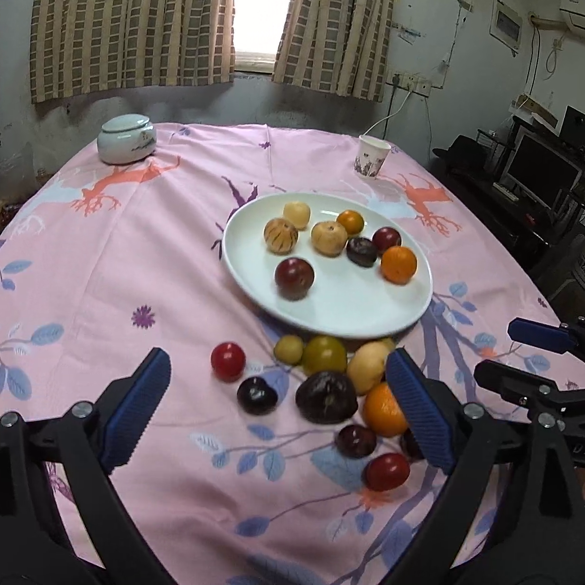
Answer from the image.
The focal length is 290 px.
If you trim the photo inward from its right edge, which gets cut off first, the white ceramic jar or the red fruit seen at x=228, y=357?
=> the red fruit
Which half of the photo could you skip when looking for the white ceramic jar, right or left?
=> right
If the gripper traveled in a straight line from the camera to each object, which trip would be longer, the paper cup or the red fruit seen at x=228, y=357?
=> the paper cup
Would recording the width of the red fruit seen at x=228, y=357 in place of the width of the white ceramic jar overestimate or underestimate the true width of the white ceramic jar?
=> underestimate
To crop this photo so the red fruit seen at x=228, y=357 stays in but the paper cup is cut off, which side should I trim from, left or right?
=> right
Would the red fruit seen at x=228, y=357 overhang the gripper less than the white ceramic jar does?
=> yes
